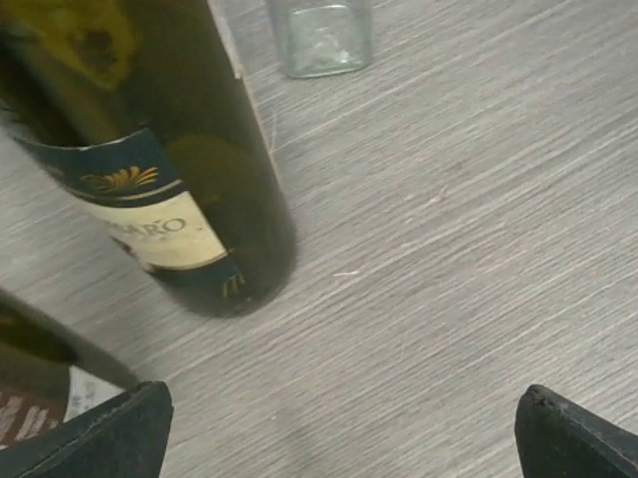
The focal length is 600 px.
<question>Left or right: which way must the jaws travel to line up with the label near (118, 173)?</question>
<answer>Left.</answer>
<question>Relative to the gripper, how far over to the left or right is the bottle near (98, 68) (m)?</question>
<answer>Left 0.057 metres.</answer>
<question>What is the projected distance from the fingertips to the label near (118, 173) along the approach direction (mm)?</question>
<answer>About 65 millimetres.</answer>
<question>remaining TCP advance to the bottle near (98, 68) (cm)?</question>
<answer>About 5.8 centimetres.</answer>
